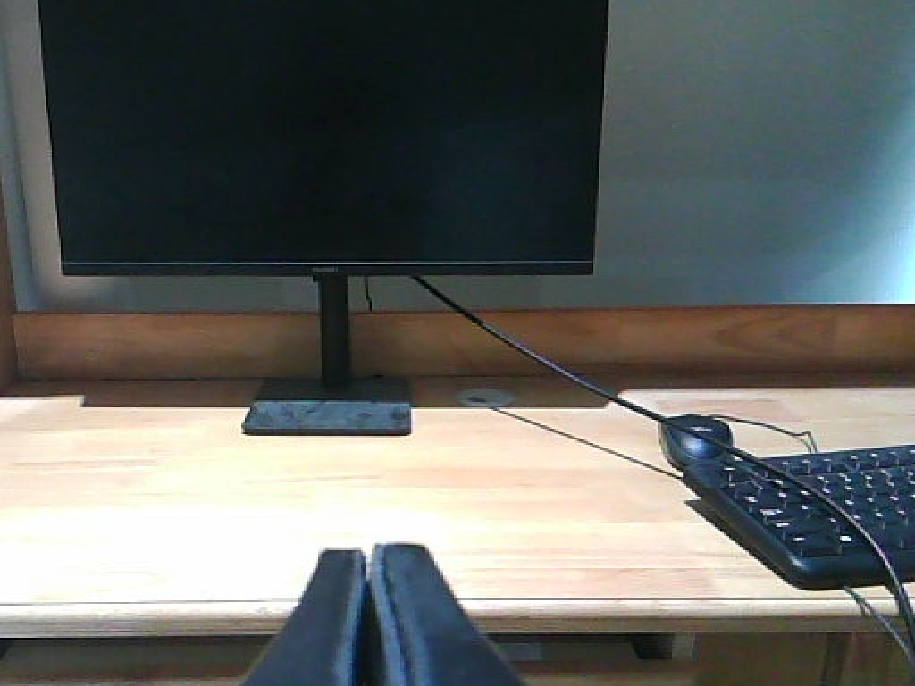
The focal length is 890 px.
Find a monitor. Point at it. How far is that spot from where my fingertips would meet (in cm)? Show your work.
Where the fingertips would meet: at (376, 610), depth ≈ 12.0 cm
Monitor: at (322, 124), depth ≈ 88.4 cm
Forward = object depth - fingertip depth = 88.4 - 12.0 = 76.4 cm
Right of the fingertips ≈ -5.3 cm
Down from the fingertips ≈ -29.2 cm
Distance = sqrt(forward^2 + right^2 + down^2) = sqrt(76.4^2 + (-5.3)^2 + (-29.2)^2) = 82.0 cm
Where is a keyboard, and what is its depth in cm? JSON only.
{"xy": [889, 497], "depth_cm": 69.3}
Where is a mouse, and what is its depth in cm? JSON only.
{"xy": [694, 435], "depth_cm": 82.2}
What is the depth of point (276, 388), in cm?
103.0
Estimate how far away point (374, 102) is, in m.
0.879
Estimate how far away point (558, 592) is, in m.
0.624
